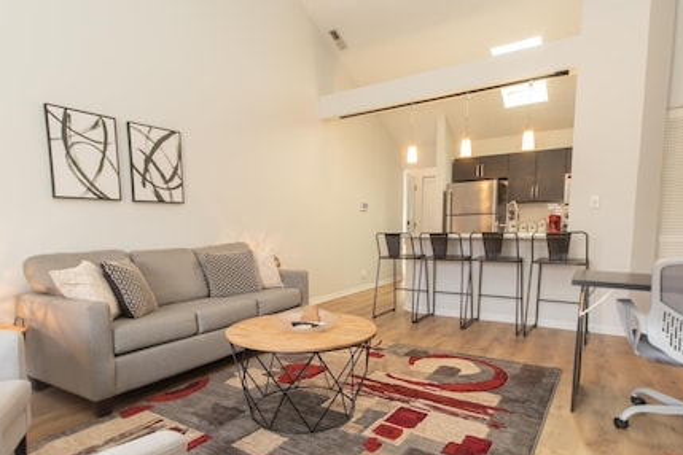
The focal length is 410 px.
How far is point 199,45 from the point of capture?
3.86m

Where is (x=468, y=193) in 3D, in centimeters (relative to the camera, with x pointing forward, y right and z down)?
(649, 201, -51)

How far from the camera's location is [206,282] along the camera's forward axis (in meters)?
3.43

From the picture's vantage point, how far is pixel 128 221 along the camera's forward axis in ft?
10.8

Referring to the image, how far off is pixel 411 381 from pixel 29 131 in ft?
9.76

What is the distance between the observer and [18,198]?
105 inches

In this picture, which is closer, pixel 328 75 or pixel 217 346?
pixel 217 346

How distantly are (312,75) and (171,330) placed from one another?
148 inches

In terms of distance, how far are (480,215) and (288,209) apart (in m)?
3.18

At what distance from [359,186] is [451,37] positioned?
7.46 feet

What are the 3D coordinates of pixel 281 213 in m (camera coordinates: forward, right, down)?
(4.71, -0.69, -0.14)

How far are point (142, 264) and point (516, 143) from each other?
587 centimetres

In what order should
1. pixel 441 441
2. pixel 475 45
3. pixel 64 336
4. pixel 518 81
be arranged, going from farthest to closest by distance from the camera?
pixel 475 45 → pixel 518 81 → pixel 64 336 → pixel 441 441

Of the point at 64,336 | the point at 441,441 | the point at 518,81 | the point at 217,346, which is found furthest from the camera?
the point at 518,81

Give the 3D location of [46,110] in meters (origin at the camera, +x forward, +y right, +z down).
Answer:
(2.80, -1.95, -0.76)

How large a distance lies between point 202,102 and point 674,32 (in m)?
4.32

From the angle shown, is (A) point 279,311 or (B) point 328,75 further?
(B) point 328,75

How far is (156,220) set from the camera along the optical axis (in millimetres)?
3482

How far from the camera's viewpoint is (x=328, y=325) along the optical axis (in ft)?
6.94

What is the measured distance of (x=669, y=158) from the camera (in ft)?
12.8

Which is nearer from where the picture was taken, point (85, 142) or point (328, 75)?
point (85, 142)

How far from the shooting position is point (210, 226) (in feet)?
12.9

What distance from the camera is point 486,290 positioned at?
440 centimetres
